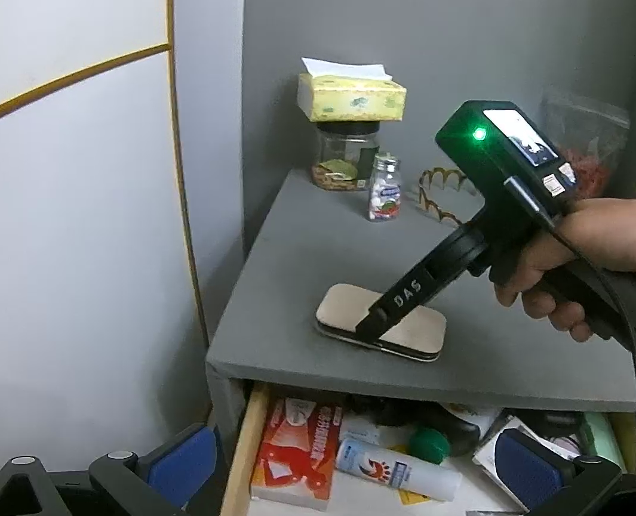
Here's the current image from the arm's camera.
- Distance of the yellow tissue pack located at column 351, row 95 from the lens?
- approximately 55.9 cm
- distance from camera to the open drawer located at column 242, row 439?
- approximately 37.8 cm
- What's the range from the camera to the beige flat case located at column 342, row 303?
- approximately 39.9 cm
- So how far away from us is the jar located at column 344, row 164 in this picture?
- approximately 63.4 cm
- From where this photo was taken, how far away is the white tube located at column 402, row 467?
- approximately 38.4 cm
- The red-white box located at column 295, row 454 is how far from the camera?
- approximately 40.2 cm
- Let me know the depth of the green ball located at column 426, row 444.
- approximately 39.9 cm
